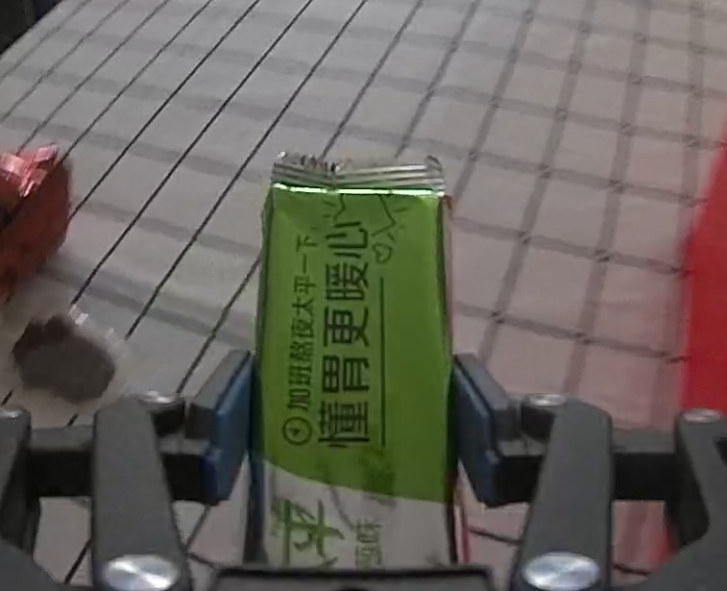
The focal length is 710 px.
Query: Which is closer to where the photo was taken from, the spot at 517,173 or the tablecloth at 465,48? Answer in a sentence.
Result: In this photo, of the spot at 517,173 and the tablecloth at 465,48, the one closer to the camera is the spot at 517,173.
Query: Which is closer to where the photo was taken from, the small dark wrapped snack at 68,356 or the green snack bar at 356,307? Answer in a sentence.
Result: In this photo, of the small dark wrapped snack at 68,356 and the green snack bar at 356,307, the one closer to the camera is the green snack bar.
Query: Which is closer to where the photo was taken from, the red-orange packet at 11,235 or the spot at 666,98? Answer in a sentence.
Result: In this photo, of the red-orange packet at 11,235 and the spot at 666,98, the one closer to the camera is the red-orange packet at 11,235.
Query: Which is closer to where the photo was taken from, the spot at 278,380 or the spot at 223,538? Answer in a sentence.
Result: In this photo, of the spot at 278,380 and the spot at 223,538, the one closer to the camera is the spot at 278,380.
